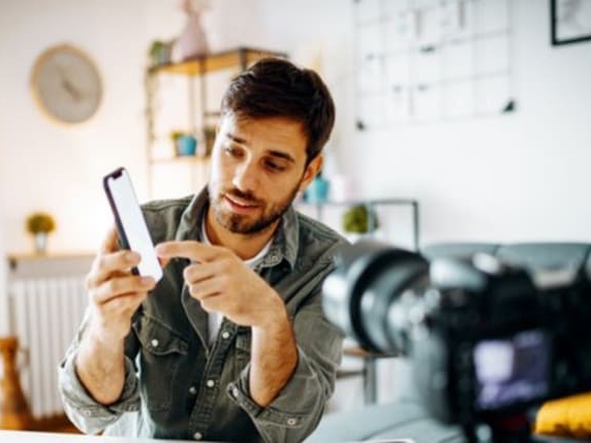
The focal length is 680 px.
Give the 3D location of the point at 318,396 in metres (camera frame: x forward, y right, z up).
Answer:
(1.07, 0.04, -0.27)

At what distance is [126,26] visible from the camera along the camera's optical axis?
3.60 m

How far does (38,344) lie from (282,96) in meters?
2.36

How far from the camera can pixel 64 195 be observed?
3314mm

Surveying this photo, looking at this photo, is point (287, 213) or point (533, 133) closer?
point (287, 213)

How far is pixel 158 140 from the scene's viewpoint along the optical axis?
144 inches

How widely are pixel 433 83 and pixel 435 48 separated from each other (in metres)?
0.13

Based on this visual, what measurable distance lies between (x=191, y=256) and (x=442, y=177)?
75.2 inches

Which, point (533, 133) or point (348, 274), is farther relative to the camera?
point (533, 133)

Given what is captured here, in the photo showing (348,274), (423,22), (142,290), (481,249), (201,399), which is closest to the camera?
(348,274)

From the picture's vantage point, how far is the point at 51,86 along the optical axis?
3.25 metres

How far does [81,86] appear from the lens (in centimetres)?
338

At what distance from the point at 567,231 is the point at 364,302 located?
1966mm

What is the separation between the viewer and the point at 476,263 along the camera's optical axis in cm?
52

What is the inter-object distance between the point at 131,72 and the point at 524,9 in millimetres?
2055

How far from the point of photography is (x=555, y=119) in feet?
7.79

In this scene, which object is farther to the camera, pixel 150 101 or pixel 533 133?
pixel 150 101

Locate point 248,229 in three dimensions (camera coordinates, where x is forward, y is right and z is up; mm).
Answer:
(1232, -86, -15)

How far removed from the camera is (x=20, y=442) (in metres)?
0.95

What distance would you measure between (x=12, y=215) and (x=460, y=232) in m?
2.02

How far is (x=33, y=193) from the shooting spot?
10.5 feet

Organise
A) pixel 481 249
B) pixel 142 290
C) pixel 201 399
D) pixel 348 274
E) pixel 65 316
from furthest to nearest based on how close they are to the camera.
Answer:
pixel 65 316
pixel 481 249
pixel 201 399
pixel 142 290
pixel 348 274

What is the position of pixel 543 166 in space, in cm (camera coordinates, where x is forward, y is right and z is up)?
(241, 87, 19)
